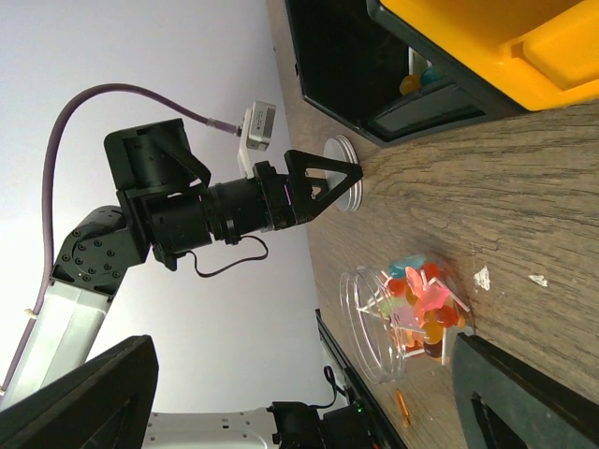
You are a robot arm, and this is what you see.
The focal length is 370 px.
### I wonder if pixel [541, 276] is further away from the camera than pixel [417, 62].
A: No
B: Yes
A: No

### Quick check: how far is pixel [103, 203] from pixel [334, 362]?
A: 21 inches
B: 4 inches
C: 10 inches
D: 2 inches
A: 21 inches

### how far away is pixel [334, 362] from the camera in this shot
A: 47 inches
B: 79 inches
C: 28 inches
C: 28 inches

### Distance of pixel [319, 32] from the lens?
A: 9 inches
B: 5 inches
A: 9 inches

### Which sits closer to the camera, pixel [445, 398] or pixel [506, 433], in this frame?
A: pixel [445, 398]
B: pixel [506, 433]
B: pixel [506, 433]

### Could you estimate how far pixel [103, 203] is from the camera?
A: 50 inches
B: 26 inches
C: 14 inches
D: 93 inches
B: 26 inches

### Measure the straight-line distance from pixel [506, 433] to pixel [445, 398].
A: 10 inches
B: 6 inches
A: 10 inches

